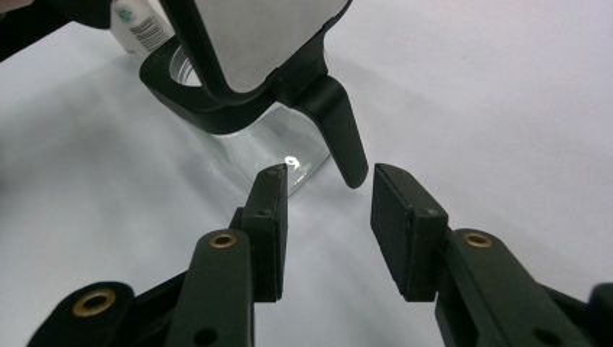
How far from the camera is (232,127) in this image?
0.126 meters

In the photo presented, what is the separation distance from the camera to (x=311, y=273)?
15.8cm

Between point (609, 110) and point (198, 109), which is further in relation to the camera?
point (609, 110)

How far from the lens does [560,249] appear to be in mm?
136

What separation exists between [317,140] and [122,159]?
0.511 feet

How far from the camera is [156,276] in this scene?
0.178 metres

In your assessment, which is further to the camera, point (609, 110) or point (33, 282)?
point (33, 282)

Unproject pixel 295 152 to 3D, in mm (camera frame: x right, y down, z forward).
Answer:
(-7, -13, 204)

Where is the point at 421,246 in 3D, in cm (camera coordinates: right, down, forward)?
(2.7, 1.7, 7.4)

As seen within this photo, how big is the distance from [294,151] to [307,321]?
0.103 meters

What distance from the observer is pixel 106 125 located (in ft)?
0.902

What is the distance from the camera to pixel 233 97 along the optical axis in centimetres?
9.0

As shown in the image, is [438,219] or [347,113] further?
[347,113]

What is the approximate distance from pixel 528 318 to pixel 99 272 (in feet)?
0.711

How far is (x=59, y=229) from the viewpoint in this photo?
21.8 centimetres

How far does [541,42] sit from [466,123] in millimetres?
86

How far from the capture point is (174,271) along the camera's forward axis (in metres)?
0.177

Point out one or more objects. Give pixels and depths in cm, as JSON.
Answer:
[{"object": "container", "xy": [260, 148], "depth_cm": 21.4}, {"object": "lid", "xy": [253, 36], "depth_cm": 8.2}]
